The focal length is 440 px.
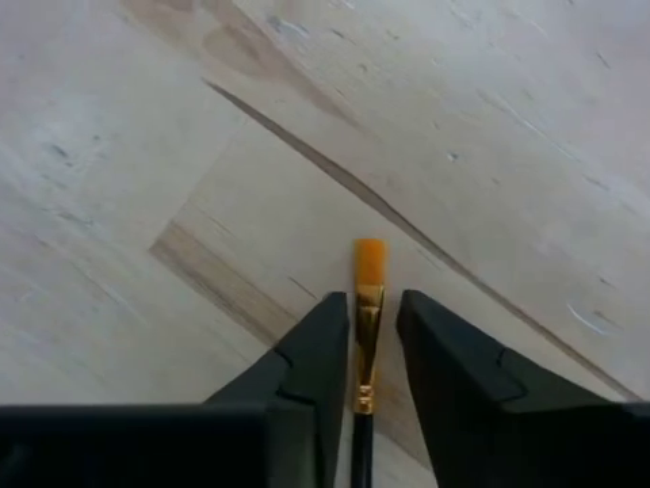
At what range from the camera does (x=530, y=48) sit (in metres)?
0.111

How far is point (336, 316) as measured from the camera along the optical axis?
90 millimetres

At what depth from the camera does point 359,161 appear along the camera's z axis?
11.3cm

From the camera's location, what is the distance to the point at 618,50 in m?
0.109

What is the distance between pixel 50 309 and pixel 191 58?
7.4 cm

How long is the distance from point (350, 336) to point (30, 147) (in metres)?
0.097

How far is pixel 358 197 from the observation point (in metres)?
0.112

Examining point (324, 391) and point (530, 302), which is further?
point (530, 302)

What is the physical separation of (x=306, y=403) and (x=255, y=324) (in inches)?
2.20

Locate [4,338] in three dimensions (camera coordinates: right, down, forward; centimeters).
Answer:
(-8.3, 2.4, 11.6)

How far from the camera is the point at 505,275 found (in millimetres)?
110

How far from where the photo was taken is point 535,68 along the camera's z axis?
11.1 centimetres

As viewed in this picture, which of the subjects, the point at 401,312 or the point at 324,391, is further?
the point at 401,312

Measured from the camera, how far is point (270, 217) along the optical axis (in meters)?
0.113

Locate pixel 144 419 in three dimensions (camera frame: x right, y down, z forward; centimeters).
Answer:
(-1.4, 1.4, 3.6)

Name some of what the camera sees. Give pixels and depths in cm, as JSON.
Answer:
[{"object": "thin dark brush", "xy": [369, 305], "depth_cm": 11.0}]
